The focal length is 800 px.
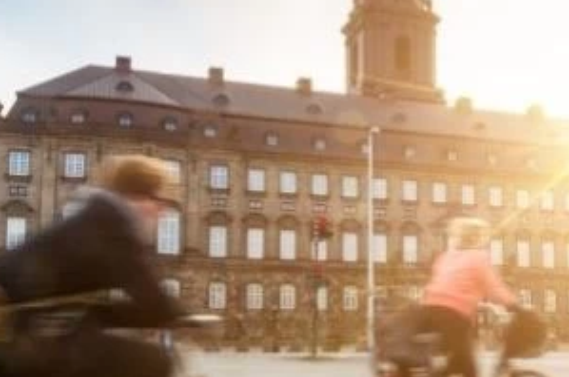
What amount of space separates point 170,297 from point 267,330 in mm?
54564

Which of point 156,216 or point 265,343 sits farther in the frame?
point 265,343

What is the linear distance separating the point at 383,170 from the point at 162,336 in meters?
61.1

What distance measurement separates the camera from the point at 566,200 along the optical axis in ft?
232

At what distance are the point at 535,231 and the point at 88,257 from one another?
6963cm

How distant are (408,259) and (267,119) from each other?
52.0 feet

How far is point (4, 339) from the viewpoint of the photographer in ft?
9.98

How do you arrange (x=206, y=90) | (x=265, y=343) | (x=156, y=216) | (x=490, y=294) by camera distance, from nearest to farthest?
(x=156, y=216) < (x=490, y=294) < (x=265, y=343) < (x=206, y=90)

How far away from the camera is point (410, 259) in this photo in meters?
64.2

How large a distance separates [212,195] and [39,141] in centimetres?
1294

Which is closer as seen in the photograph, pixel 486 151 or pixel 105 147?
pixel 105 147

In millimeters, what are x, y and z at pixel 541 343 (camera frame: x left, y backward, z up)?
(-2096, -6534, -1267)

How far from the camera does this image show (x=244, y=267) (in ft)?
195

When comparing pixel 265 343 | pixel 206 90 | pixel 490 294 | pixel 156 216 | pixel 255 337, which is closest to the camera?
pixel 156 216

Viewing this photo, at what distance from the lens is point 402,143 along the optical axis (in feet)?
217

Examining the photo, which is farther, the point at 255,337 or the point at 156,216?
the point at 255,337

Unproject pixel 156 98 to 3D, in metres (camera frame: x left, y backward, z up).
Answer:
(9.45, -59.66, 6.67)

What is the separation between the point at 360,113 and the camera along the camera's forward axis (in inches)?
2671

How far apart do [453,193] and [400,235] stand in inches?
247

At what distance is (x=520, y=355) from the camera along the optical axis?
665 centimetres

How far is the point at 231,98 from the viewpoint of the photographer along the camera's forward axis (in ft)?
213

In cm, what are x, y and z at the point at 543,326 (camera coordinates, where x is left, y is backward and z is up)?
(-211, -653, -113)

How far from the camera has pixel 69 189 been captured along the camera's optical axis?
56030 millimetres
